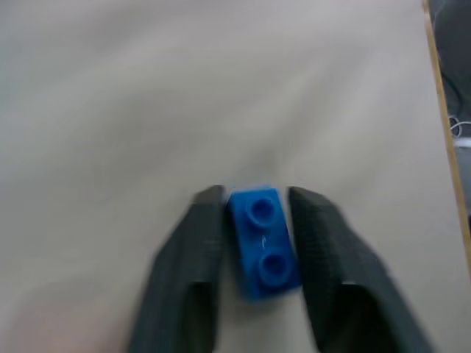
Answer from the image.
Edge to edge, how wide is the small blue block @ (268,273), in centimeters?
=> 1.6
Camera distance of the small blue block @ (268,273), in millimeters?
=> 84
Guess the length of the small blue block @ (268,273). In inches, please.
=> 1.3
